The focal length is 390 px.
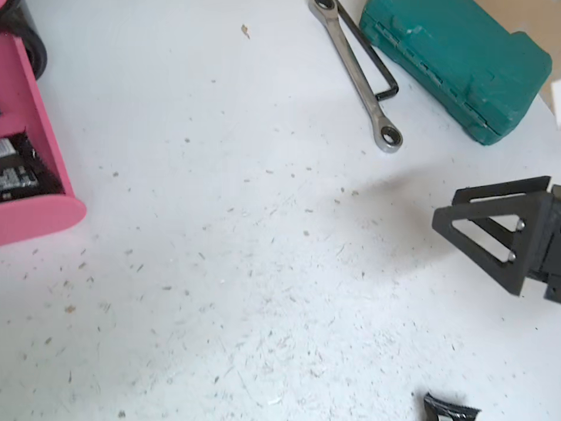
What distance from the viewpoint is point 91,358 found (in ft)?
0.936

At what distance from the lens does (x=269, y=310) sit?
0.330 m

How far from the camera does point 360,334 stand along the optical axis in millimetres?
338

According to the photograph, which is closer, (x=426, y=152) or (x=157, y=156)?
(x=157, y=156)

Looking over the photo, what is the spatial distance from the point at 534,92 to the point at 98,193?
519 mm

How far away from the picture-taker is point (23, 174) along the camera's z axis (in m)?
0.316

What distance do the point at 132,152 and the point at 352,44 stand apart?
12.17 inches

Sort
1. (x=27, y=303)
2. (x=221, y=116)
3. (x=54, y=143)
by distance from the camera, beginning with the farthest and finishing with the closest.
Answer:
1. (x=221, y=116)
2. (x=54, y=143)
3. (x=27, y=303)

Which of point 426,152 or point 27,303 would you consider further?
point 426,152

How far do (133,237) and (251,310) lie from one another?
109 millimetres

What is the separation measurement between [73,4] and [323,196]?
0.969 feet

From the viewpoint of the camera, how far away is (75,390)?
0.899 ft

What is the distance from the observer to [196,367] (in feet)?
0.973

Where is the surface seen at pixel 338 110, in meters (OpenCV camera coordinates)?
(0.069, -0.105, 0.465)

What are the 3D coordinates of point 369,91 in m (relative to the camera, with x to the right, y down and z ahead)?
(0.110, -0.131, 0.480)

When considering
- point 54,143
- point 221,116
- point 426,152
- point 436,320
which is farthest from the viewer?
point 426,152

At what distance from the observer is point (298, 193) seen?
1.298 ft

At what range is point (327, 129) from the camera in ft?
1.464

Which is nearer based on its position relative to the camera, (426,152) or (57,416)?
(57,416)

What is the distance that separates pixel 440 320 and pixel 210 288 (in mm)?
222

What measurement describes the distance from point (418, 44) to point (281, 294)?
1.138 ft

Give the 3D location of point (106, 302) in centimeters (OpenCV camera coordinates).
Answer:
(-12.7, 6.6, 30.7)

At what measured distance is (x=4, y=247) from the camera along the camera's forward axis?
1.026ft
